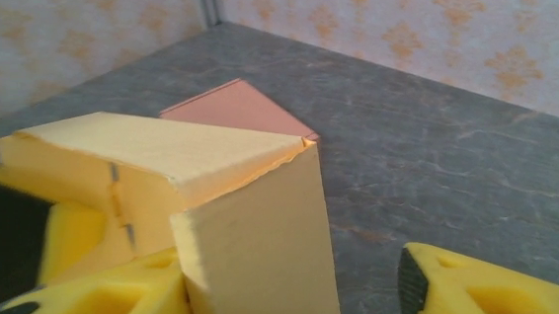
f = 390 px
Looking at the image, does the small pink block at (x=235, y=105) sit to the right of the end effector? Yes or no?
no
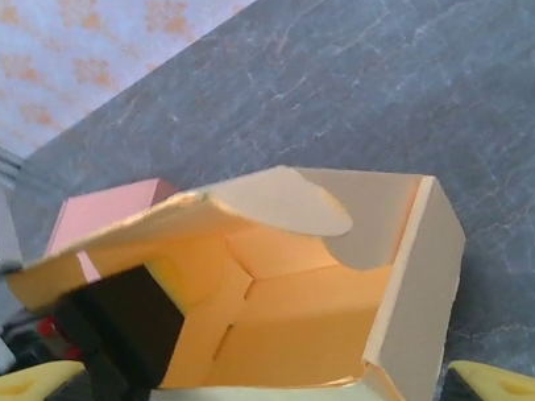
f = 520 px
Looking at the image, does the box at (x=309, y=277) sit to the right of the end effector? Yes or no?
yes
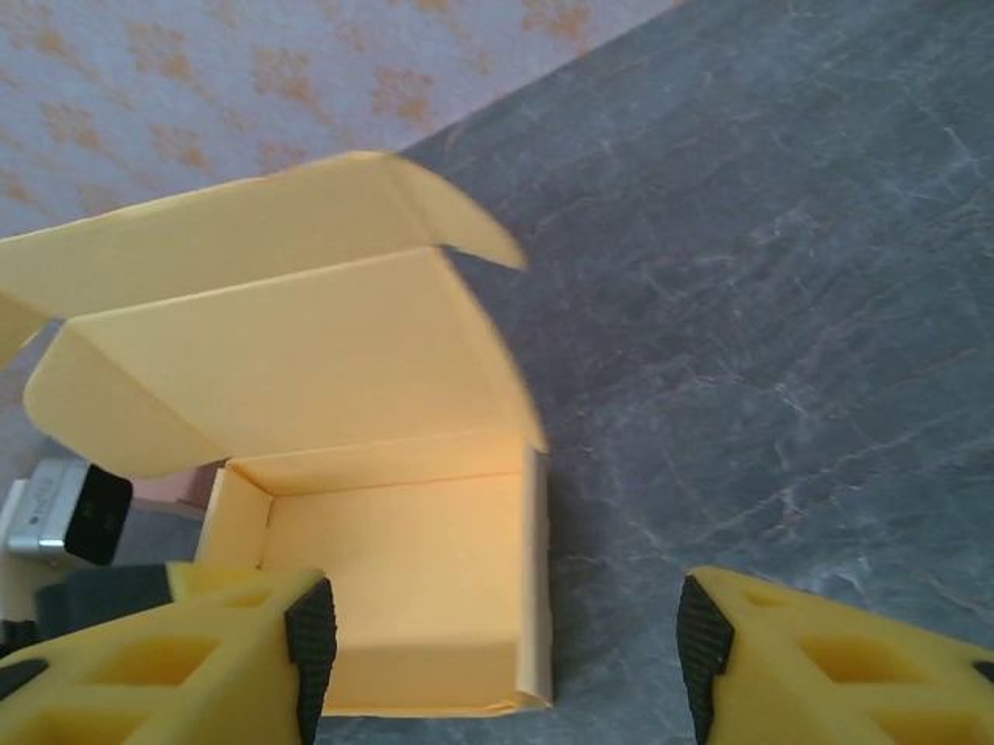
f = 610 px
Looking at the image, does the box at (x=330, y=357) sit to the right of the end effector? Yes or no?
no
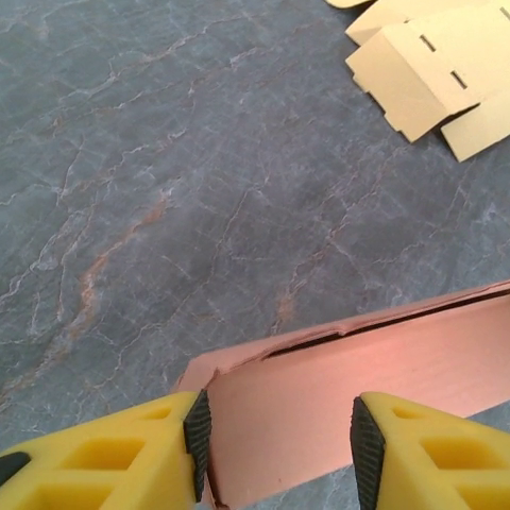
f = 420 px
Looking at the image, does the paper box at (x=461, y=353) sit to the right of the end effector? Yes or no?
yes
